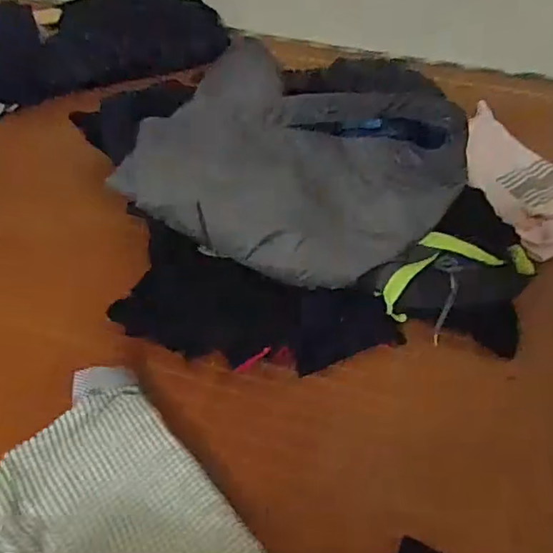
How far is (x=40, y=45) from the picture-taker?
1.397 meters

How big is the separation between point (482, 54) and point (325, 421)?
1719mm

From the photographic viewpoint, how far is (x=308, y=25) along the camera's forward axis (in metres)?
2.131

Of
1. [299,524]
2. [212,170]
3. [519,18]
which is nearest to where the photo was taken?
[299,524]

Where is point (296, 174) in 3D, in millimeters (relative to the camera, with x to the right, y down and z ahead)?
(29, -150, 825)

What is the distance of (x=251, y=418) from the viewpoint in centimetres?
74.2

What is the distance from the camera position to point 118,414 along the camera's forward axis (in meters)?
0.692

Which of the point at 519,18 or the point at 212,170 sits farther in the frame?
the point at 519,18

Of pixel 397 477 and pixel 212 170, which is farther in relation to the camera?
pixel 212 170

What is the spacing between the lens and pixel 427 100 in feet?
2.705

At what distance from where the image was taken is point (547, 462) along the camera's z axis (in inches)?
26.93

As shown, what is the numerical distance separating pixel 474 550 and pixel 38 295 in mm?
808

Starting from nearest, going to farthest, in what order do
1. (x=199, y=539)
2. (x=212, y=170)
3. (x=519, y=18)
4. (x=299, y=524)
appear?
(x=199, y=539)
(x=299, y=524)
(x=212, y=170)
(x=519, y=18)

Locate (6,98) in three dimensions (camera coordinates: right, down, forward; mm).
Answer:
(-642, -425, 1333)

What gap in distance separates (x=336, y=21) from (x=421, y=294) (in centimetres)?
161.1

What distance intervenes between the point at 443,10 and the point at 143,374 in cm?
180.7

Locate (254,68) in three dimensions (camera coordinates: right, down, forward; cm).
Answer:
(-3.2, -30.1, 80.9)

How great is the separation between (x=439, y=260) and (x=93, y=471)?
0.561 meters

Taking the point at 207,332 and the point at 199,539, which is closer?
the point at 199,539

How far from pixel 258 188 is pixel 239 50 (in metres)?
0.203

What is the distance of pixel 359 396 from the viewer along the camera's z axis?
75.3 cm

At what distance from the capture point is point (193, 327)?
2.605 ft

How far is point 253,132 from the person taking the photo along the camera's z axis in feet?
2.653
